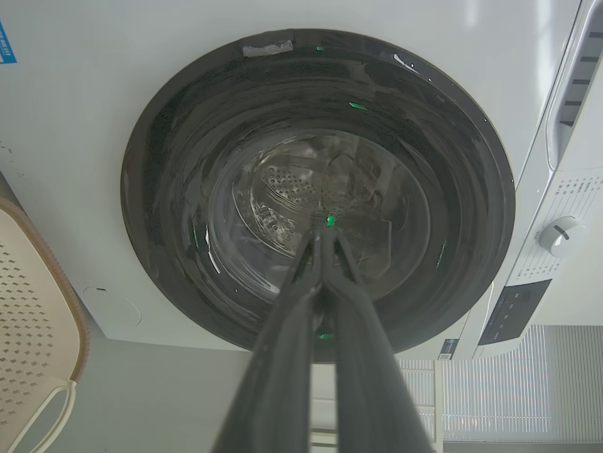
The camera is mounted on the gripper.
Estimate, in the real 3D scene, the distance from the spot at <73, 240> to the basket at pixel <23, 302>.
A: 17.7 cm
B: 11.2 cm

B

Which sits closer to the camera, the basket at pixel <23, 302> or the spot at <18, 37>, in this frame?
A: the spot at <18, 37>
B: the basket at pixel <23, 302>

A

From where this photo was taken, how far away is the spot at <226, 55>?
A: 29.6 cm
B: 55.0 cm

A

